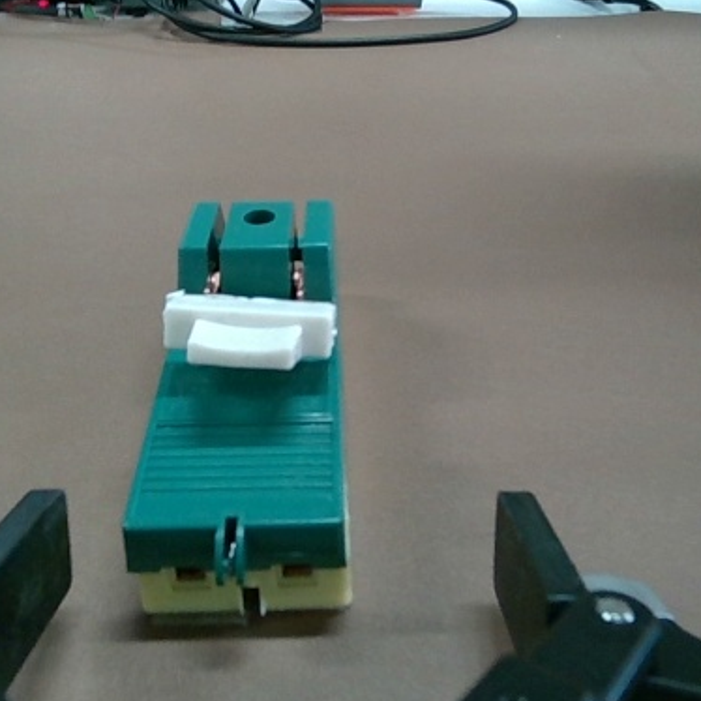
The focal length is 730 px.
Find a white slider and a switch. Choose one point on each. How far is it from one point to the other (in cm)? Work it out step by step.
White slider: at (246, 328), depth ~ 15.9 cm
Switch: at (246, 411), depth ~ 16.2 cm
Gap in the image plane ~ 1.9 cm
Depth gap = 16.2 - 15.9 = 0.3 cm
Straight-line distance = sqrt(gap in the image plane**2 + depth gap**2) = sqrt(1.9**2 + 0.3**2) = 1.9 cm
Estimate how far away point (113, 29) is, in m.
0.574
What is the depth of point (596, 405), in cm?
20.5
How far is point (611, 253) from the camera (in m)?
0.276
